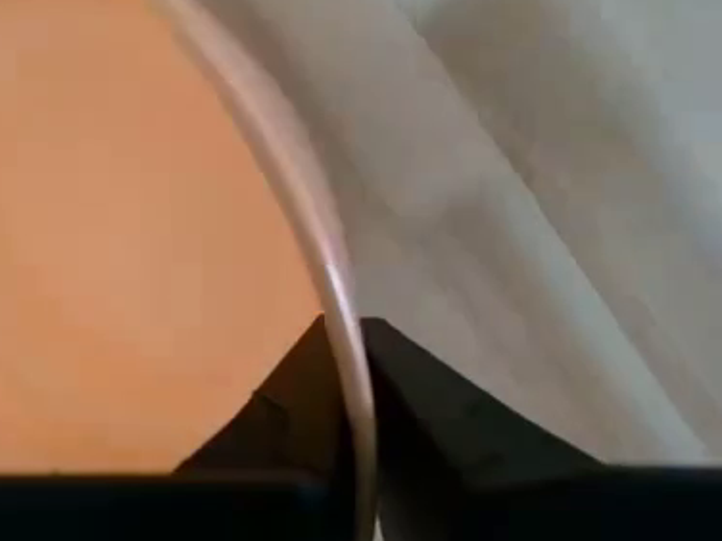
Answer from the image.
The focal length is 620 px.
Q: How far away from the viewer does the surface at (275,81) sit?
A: 0.196 m
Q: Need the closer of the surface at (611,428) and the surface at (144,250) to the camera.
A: the surface at (144,250)
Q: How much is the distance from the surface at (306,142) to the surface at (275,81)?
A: 0.022 m
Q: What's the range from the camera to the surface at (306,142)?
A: 0.201 m
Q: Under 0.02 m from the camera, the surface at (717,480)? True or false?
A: false
